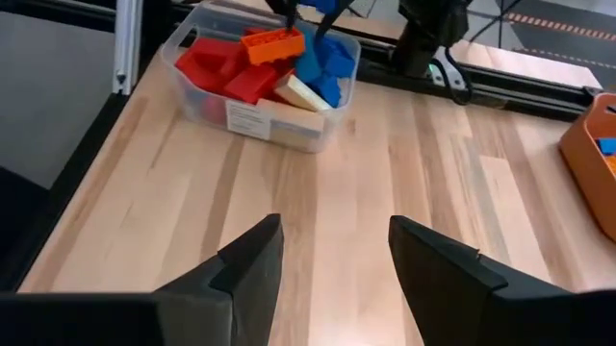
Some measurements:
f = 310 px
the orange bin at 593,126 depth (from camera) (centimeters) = 44.6
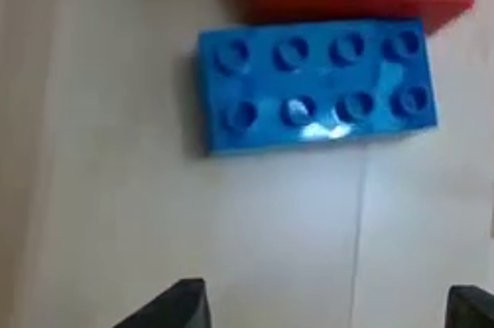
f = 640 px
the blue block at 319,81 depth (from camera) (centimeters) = 17.5
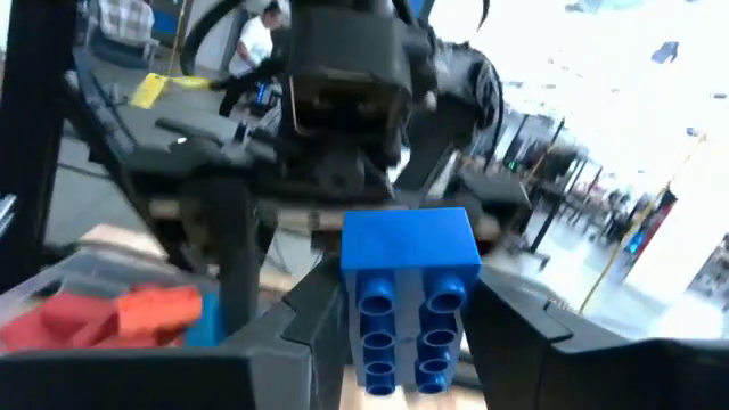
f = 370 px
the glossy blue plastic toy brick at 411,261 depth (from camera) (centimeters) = 8.6
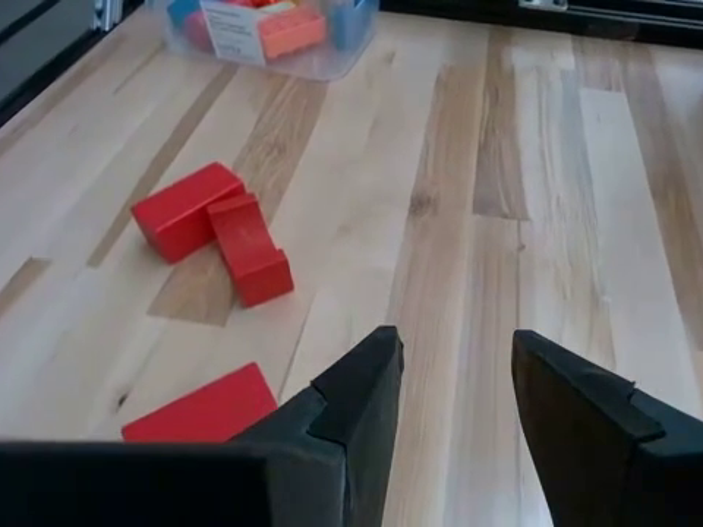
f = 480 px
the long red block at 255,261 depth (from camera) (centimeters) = 26.4
